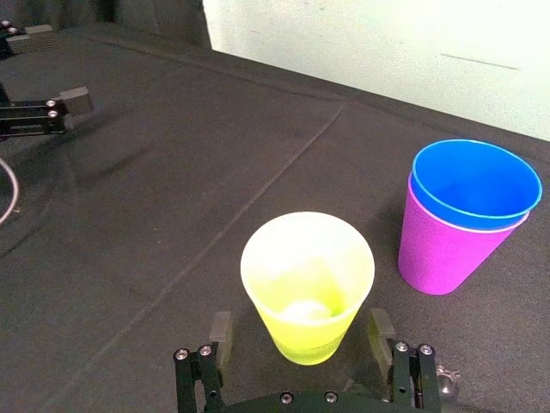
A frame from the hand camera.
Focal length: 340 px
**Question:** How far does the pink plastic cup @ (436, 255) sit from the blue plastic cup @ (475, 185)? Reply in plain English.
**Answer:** distance from the blue plastic cup @ (475, 185) to the pink plastic cup @ (436, 255) is roughly 5.6 cm

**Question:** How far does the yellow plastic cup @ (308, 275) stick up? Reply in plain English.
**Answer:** The yellow plastic cup @ (308, 275) rises 8.4 cm from the table.

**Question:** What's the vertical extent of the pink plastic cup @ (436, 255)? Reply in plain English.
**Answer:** The pink plastic cup @ (436, 255) stands 7.8 cm high.

